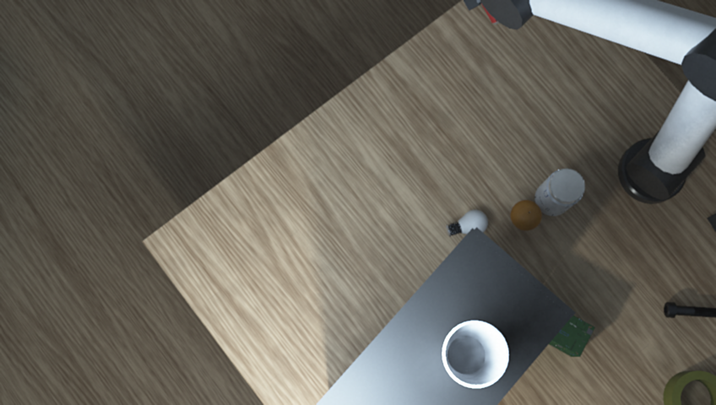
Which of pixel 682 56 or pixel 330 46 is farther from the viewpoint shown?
pixel 330 46

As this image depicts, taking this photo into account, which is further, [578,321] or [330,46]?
[330,46]

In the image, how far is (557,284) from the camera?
1.70m

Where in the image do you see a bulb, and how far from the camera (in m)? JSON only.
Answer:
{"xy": [469, 223], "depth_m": 1.675}

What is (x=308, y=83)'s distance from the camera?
2605 millimetres

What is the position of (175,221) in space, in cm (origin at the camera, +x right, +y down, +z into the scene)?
(-37.0, 3.8, 172.6)

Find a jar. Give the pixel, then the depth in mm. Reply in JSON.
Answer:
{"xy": [560, 191], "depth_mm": 1596}

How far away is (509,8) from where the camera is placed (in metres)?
1.38

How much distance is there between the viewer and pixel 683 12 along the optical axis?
1.24 metres

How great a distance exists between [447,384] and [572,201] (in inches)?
22.73

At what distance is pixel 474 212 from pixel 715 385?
1.831 feet

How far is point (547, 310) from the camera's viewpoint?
117.1cm

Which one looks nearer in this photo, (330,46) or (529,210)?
(529,210)

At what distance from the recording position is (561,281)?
5.576 ft

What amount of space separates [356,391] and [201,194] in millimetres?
1491

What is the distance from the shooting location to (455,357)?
1156mm

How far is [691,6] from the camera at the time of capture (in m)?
2.65

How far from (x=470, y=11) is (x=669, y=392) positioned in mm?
866

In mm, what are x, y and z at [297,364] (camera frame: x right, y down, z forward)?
(-118, 317, 1671)
